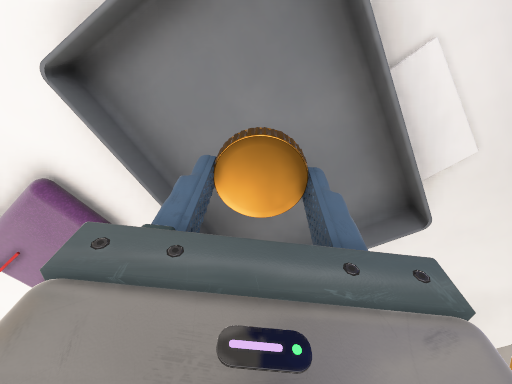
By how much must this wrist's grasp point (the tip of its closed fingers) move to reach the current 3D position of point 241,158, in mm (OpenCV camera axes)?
(-11, -8, -20)

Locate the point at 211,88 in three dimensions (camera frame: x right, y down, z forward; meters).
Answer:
(-0.035, -0.080, 0.195)

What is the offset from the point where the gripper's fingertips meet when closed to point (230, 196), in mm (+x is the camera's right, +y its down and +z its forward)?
(-19, 14, -6)

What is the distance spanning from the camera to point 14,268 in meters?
0.291

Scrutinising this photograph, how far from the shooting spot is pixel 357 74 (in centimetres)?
18.5

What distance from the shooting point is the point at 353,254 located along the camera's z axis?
0.077m

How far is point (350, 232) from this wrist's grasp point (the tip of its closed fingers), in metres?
0.074

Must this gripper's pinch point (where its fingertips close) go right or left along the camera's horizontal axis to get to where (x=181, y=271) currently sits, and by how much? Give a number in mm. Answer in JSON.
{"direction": "left", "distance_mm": 22}

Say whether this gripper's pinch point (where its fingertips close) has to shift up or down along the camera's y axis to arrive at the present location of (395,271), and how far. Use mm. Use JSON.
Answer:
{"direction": "down", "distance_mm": 34}

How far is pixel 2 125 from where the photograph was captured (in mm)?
223

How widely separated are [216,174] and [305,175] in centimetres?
5.3

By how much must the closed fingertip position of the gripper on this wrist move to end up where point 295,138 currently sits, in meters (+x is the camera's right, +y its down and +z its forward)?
(0.031, -0.034, 0.049)

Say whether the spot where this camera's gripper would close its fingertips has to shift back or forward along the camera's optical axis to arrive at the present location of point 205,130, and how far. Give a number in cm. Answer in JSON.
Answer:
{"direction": "forward", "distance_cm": 4.9}

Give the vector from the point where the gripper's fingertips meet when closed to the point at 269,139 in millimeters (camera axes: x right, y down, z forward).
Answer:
(5, -17, -27)

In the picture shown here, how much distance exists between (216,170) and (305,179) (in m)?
0.053

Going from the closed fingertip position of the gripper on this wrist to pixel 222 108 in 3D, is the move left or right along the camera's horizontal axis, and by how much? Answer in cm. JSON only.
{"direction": "left", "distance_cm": 3.0}

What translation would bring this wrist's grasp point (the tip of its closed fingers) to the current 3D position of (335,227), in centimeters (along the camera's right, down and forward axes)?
(3.1, 2.7, -5.6)

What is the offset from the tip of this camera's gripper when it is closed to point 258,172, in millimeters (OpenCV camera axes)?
(-1, 0, -16)

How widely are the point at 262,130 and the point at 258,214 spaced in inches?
2.15

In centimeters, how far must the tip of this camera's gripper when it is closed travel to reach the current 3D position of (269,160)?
2.2
